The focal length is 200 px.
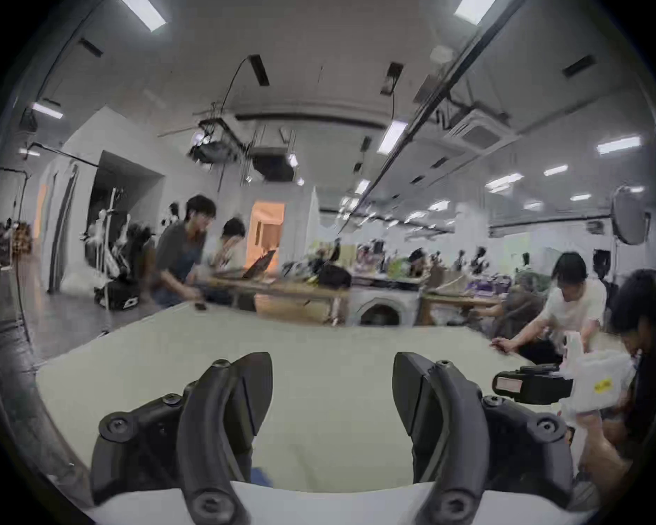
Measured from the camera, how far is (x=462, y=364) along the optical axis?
29.21 inches

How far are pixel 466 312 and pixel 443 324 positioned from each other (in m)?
0.272

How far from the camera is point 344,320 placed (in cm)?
150.0

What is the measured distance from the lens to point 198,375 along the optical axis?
0.479 metres

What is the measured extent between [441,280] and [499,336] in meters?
0.760

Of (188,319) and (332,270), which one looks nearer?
(188,319)

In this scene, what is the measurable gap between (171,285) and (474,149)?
4666 millimetres

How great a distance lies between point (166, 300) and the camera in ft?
3.670

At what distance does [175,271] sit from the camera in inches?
48.31

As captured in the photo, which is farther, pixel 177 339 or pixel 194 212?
pixel 194 212

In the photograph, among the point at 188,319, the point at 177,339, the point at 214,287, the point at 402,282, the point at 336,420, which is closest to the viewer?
the point at 336,420

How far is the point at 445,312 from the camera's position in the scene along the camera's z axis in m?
1.553

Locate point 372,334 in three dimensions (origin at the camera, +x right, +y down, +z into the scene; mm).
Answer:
(280, 456, 1183)

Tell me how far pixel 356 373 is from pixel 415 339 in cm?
63.1

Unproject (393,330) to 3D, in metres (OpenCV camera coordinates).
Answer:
(0.466, 0.486, 1.326)

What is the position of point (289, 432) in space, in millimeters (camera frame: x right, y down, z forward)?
(-94, 404, 357)

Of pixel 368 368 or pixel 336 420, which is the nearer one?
pixel 336 420

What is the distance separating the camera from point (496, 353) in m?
0.799

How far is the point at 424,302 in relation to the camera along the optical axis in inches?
60.94

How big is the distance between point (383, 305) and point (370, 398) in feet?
3.383

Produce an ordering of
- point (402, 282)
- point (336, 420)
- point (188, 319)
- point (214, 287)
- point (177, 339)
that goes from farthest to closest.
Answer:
1. point (402, 282)
2. point (214, 287)
3. point (188, 319)
4. point (177, 339)
5. point (336, 420)

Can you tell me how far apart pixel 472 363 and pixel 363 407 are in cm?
66.2

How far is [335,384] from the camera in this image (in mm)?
603
